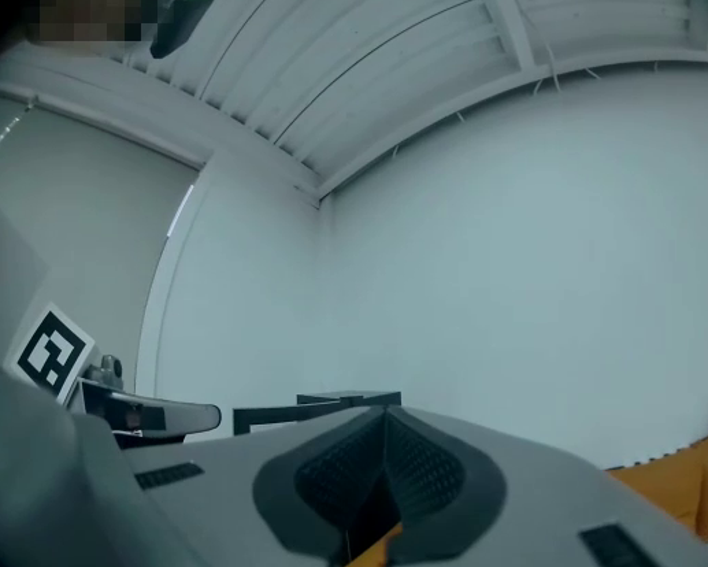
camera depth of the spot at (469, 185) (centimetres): 99.9
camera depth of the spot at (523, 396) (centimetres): 55.3
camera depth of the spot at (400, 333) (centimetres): 101.8
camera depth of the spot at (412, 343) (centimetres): 95.6
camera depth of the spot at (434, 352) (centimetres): 86.4
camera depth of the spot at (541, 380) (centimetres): 53.1
